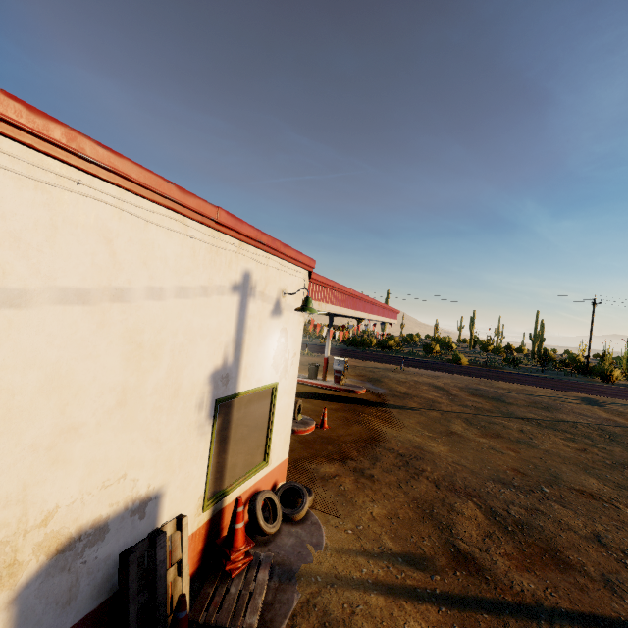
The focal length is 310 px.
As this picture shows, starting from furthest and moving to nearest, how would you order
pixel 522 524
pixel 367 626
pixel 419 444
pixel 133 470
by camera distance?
pixel 419 444, pixel 522 524, pixel 367 626, pixel 133 470

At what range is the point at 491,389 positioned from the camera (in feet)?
67.7

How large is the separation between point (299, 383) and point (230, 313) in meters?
13.9

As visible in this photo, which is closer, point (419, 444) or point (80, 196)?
point (80, 196)

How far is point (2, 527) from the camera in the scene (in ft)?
7.61

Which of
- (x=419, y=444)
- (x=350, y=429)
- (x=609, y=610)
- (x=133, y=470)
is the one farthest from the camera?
(x=350, y=429)

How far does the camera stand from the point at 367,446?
9.85 meters

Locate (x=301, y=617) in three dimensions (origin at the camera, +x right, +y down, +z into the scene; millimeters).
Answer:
(-157, 3895, 4027)

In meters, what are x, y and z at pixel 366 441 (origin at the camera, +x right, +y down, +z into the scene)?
(1.73, 4.18, 10.33)

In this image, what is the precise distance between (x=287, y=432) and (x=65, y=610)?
13.7ft

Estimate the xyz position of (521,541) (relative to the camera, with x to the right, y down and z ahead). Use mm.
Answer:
(4010, 4389, 6066)

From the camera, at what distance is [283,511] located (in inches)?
229

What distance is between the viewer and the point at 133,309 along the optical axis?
122 inches

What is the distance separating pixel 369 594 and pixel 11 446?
15.6 ft

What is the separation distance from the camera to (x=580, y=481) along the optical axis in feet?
28.9

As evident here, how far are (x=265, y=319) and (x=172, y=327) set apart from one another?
1.95 m

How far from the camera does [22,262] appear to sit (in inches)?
89.0

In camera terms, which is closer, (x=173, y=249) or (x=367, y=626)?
(x=173, y=249)

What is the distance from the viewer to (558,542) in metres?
6.14

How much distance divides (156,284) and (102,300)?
58 centimetres

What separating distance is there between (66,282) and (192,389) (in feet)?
6.30

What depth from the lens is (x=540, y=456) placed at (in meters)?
10.5

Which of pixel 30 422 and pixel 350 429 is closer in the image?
pixel 30 422
